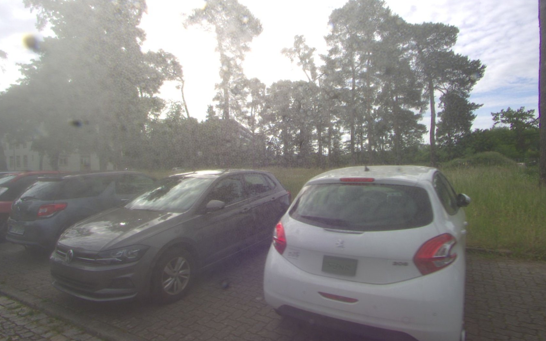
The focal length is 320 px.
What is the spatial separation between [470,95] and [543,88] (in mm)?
33531

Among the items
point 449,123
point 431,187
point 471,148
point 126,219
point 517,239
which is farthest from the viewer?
point 471,148

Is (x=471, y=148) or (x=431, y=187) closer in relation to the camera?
(x=431, y=187)

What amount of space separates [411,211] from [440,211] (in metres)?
0.24

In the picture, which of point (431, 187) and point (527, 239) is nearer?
point (431, 187)

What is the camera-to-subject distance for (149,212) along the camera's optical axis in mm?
4202

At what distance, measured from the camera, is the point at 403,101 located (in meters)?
51.7

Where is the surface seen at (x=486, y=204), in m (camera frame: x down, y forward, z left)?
(0.86, 8.51, -5.69)

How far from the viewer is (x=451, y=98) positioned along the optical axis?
4097 centimetres

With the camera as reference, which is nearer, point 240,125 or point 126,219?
point 126,219

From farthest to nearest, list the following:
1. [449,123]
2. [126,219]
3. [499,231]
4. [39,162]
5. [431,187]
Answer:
[39,162]
[449,123]
[499,231]
[126,219]
[431,187]

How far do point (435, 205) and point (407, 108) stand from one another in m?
48.0

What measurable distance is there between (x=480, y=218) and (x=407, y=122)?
49634 millimetres

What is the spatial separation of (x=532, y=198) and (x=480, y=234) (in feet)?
11.9

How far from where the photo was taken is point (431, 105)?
41.3m

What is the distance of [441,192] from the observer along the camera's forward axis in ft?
9.37

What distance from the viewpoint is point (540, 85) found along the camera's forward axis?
1190 cm

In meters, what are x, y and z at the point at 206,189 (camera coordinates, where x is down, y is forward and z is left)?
(0.25, 4.39, 0.92)

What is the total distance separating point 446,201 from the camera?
2730 millimetres

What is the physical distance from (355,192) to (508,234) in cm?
429

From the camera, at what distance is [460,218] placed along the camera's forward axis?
3.01 meters

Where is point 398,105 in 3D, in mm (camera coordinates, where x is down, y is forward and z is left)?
(-8469, 42970, -16858)

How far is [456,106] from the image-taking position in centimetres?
4142
